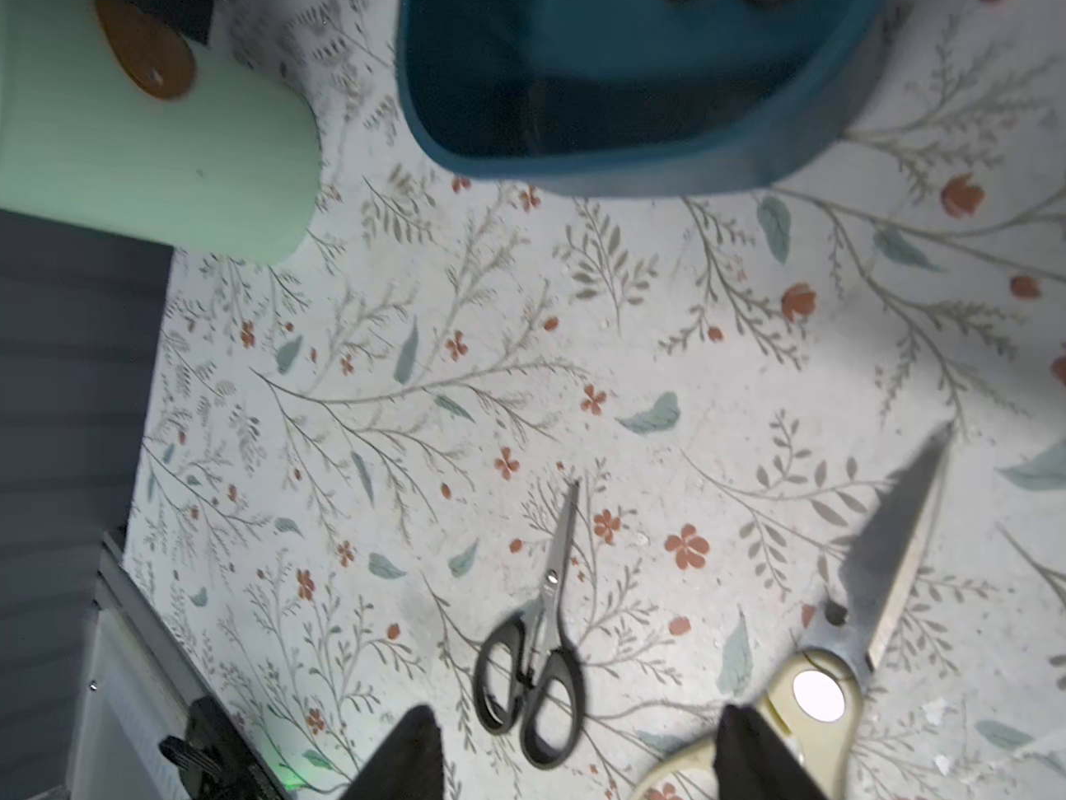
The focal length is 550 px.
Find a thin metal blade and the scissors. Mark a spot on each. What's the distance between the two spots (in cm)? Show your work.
Thin metal blade: at (883, 558), depth ~ 17.4 cm
Scissors: at (811, 705), depth ~ 18.0 cm
Offset across the image ~ 5.0 cm
Depth offset = 18.0 - 17.4 = 0.6 cm
Distance = sqrt(offset across the image**2 + depth offset**2) = sqrt(5.0**2 + 0.6**2) = 5.0 cm
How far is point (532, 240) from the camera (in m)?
0.251
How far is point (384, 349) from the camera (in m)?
0.304
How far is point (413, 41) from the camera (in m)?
0.198
